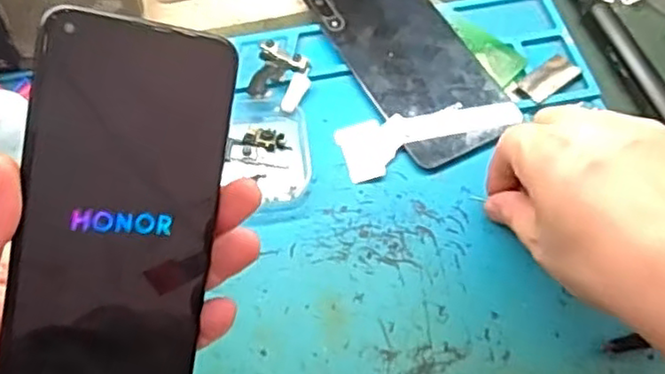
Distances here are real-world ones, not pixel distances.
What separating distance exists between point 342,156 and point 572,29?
6.81 inches

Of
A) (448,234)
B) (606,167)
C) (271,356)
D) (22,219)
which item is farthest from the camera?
(448,234)

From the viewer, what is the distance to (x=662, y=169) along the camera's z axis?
277 mm

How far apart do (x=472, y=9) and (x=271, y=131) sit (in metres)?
0.160

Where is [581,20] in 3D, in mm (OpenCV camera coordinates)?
(156, -106, 439)

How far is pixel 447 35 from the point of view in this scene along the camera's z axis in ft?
1.401

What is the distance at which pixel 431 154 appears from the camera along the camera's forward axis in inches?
15.28

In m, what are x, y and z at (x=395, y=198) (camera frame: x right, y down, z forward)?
(0.034, 0.006, 0.379)

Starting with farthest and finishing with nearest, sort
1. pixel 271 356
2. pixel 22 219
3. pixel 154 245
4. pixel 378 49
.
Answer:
1. pixel 378 49
2. pixel 271 356
3. pixel 154 245
4. pixel 22 219

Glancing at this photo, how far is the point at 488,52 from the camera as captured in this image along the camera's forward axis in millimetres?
425

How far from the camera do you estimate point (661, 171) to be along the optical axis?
0.277 meters

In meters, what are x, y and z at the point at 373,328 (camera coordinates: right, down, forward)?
(0.020, 0.071, 0.343)

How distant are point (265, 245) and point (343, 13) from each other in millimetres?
165

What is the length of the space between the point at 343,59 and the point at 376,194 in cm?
9.3

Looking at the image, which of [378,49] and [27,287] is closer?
[27,287]

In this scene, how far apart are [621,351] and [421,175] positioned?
0.431ft

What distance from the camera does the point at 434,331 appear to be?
344 mm

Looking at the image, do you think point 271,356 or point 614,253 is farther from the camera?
point 271,356

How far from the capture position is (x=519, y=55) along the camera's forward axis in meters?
0.426

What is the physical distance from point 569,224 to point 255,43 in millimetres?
224

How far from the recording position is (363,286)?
353mm

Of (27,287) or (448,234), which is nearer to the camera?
(27,287)

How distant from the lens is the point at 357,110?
0.399 m
